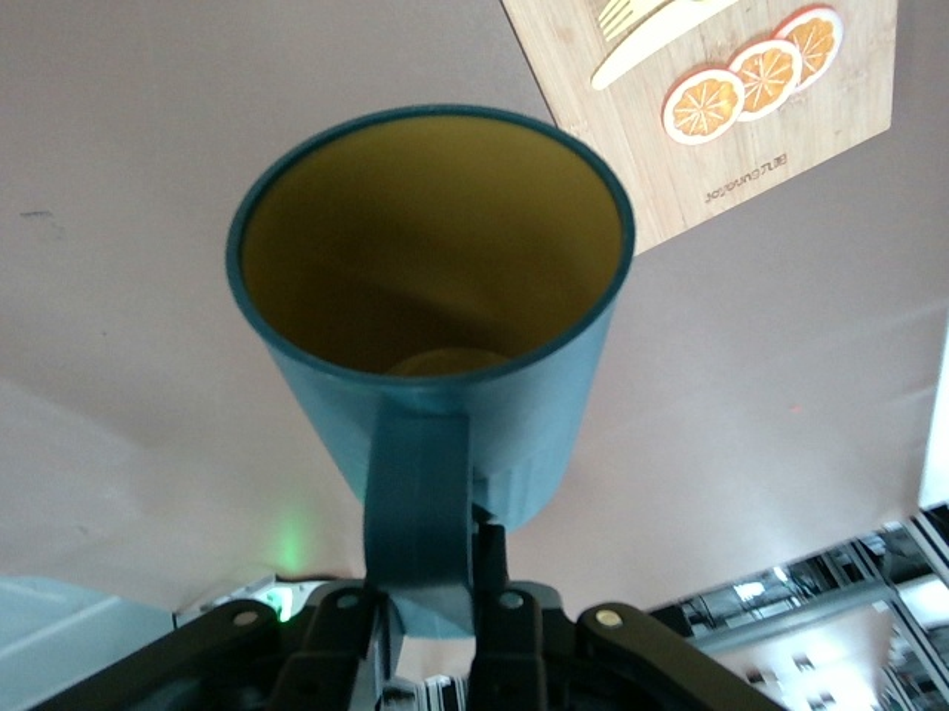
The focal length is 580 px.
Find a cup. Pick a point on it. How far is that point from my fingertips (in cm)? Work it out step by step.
Where the fingertips would meet: pixel (443, 578), depth: about 16.4 cm
Cup: pixel (447, 296), depth: about 17.4 cm
Forward = object depth - fingertip depth = 17.4 - 16.4 = 1.0 cm
Right of the fingertips: about 0.1 cm
Down from the fingertips: about -8.2 cm
Straight-line distance = sqrt(forward^2 + right^2 + down^2) = sqrt(1.0^2 + 0.1^2 + (-8.2)^2) = 8.3 cm
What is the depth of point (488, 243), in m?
0.154
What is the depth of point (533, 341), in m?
0.172
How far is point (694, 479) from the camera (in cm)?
88.8
